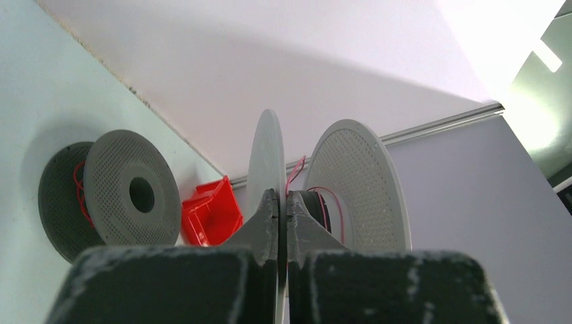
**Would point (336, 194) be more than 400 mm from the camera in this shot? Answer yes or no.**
No

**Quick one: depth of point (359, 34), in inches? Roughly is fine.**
Approximately 24 in.

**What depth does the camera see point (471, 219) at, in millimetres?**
Estimated at 839 mm.

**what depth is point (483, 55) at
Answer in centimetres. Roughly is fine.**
Roughly 73 cm.

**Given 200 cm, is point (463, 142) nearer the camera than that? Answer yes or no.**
Yes

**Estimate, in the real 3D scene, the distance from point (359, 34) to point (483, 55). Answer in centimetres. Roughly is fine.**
37 cm

